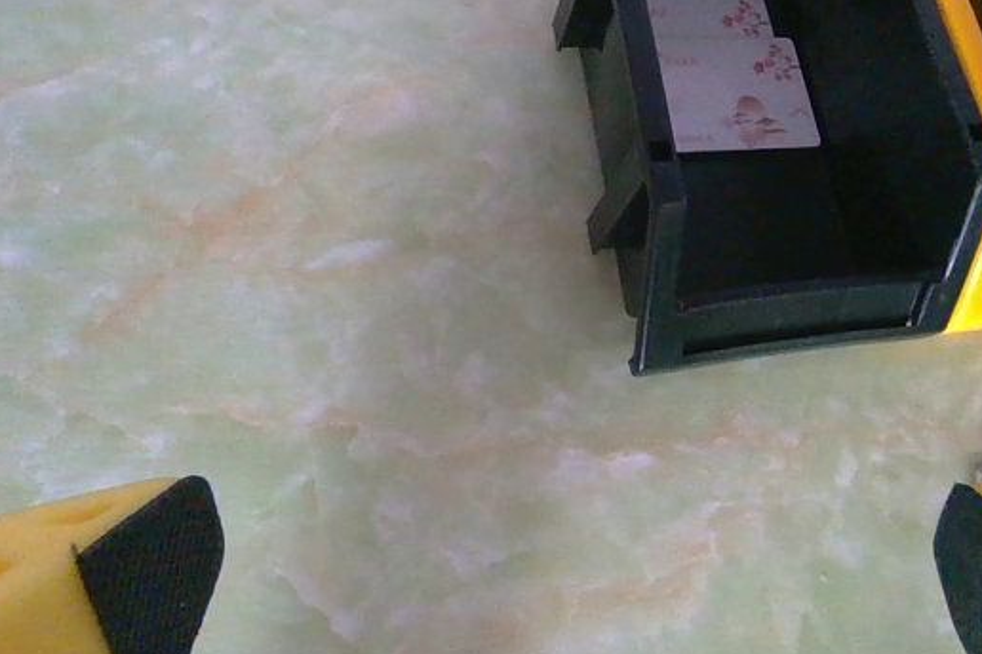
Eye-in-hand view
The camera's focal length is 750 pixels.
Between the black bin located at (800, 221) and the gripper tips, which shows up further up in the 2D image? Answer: The black bin located at (800, 221).
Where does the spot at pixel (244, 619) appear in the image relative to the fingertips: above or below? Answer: Below.
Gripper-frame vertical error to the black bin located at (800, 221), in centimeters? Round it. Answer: Down: 7 cm.
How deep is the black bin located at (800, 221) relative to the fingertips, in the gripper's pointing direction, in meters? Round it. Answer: Roughly 0.20 m.
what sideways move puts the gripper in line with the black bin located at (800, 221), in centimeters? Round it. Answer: Right: 9 cm.
